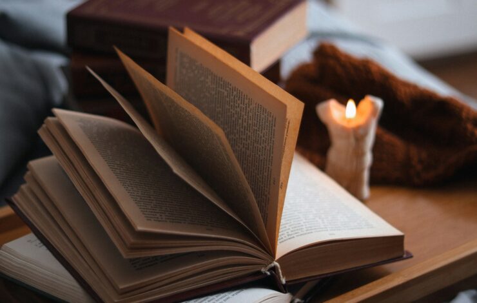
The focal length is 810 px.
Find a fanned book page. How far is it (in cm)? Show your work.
Position in the image: (240, 115)
Opposite edges: (184, 30), (275, 247)
Apparent span = sqrt((275 - 184)^2 + (247 - 30)^2) = 235 px
Physical span: about 16.0 cm
Distance from the camera = focal length * physical span / apparent span = 810 * 16.0 / 235 = 55.1 cm
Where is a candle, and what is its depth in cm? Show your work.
Position in the image: (350, 141)
Opposite edges: (350, 99), (352, 194)
Apparent span = sqrt((352 - 350)^2 + (194 - 99)^2) = 95 px
Physical span: about 7.8 cm
Distance from the camera = focal length * physical span / apparent span = 810 * 7.8 / 95 = 66.5 cm
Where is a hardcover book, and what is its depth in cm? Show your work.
Position in the image: (194, 189)
Opposite edges: (27, 173), (401, 234)
Apparent span = sqrt((401 - 27)^2 + (234 - 173)^2) = 379 px
Physical span: about 26.2 cm
Distance from the camera = focal length * physical span / apparent span = 810 * 26.2 / 379 = 56.0 cm
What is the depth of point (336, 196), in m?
0.642
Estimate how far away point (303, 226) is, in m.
0.576
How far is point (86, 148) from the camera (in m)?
0.572
